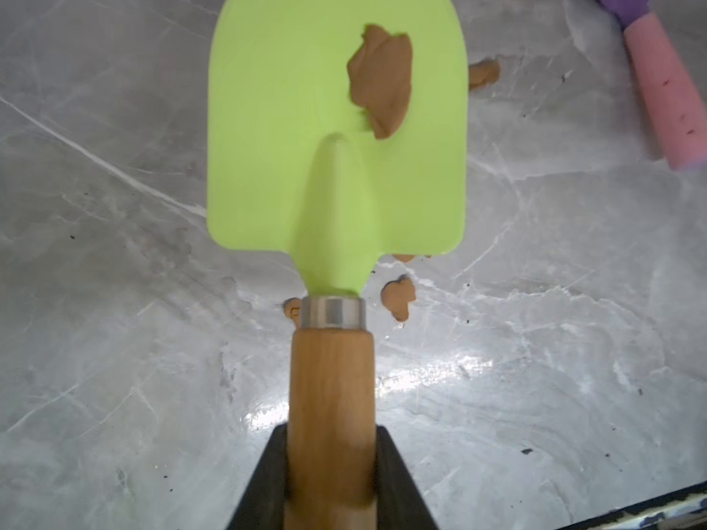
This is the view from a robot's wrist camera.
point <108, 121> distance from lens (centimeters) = 18.5
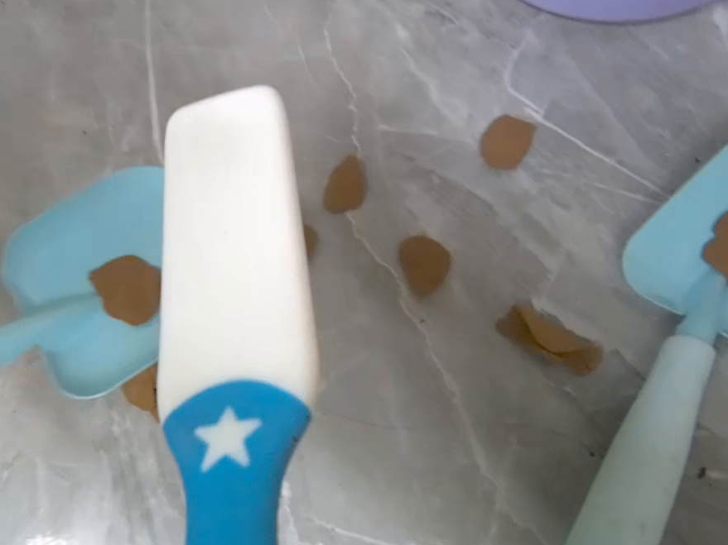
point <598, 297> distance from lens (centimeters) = 28.8
